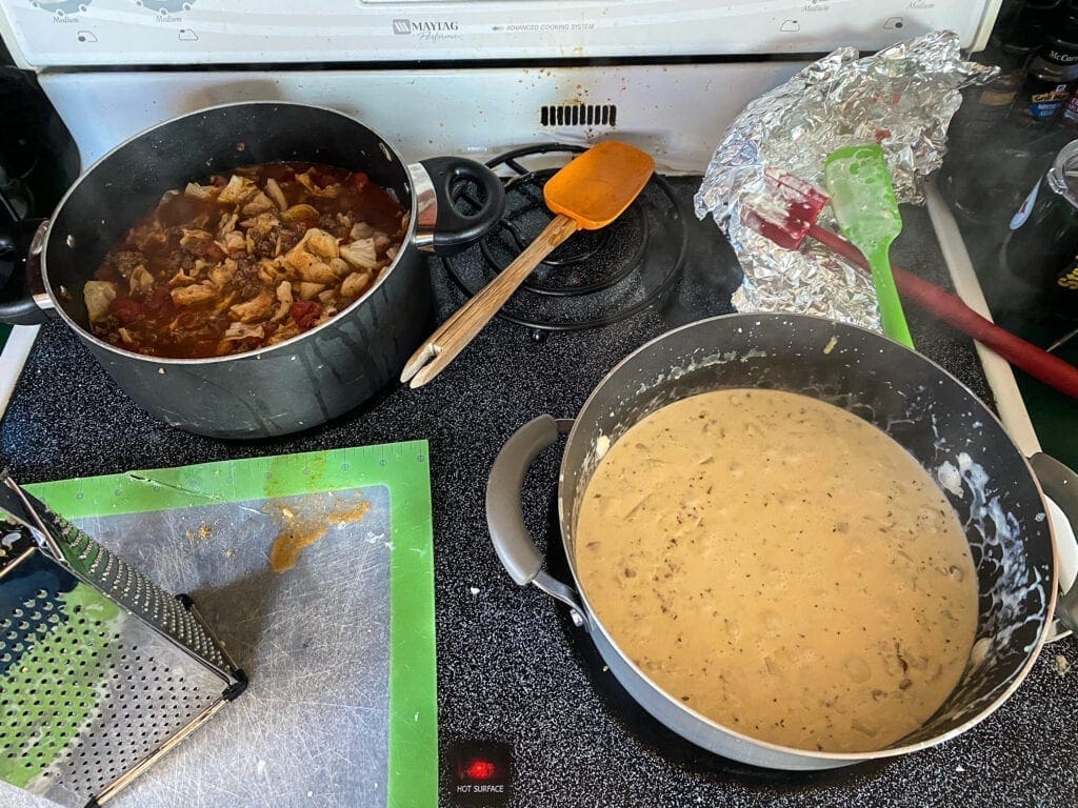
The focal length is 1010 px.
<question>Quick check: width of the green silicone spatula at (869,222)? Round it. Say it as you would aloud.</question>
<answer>Four centimetres</answer>
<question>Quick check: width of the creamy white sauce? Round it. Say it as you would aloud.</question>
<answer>Twenty-eight centimetres</answer>
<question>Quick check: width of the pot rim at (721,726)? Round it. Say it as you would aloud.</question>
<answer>Twenty-eight centimetres</answer>
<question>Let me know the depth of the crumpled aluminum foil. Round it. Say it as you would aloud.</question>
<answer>Eighty-three centimetres</answer>
